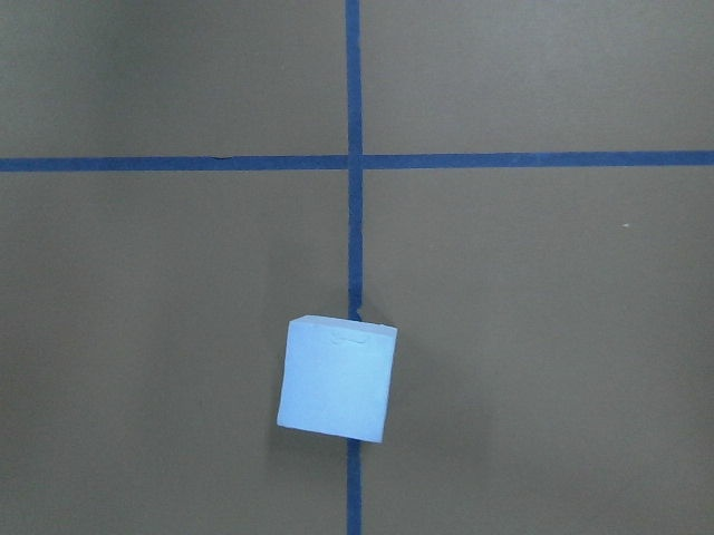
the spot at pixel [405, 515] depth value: 31.9 cm
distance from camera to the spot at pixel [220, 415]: 33.0 cm
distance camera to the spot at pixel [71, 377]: 33.9 cm
